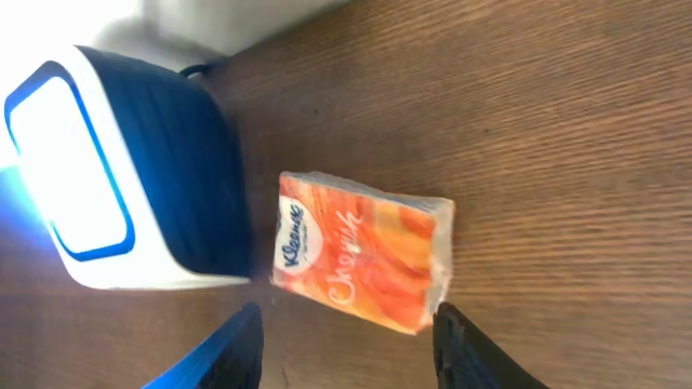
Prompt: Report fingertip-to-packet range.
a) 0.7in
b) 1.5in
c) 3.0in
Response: b

